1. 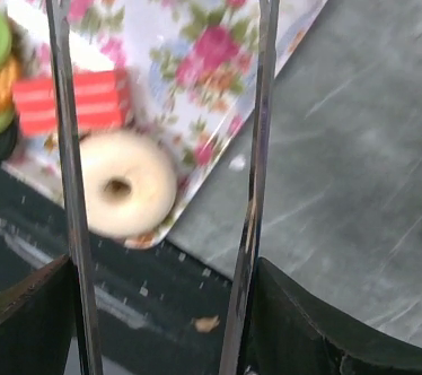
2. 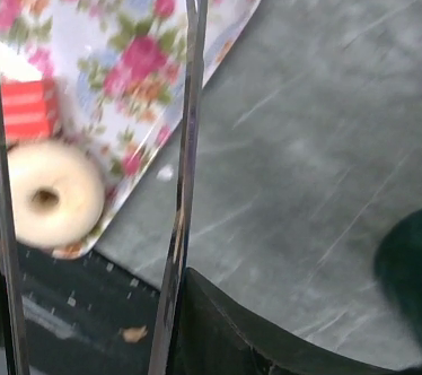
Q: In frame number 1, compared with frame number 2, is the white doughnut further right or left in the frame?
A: right
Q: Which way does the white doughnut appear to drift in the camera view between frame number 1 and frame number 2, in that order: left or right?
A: left
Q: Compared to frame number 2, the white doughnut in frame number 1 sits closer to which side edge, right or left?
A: right
